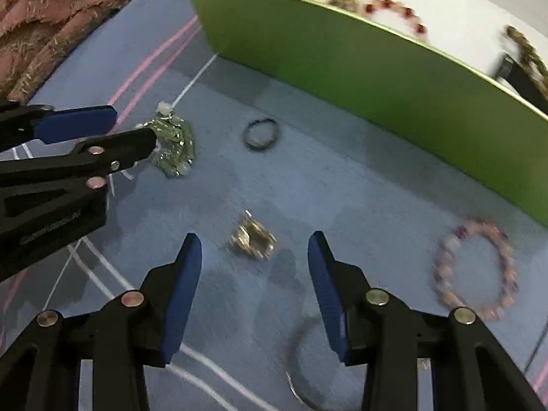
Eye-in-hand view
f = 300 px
Input: Is the green box at (x=404, y=99) closest to the left or right edge of the photo?
Output: right
Input: Suppose a robot drags the green box at (x=404, y=99) a little to the right. Relative to the image, is that away from the centre or toward the centre?
Output: away from the centre
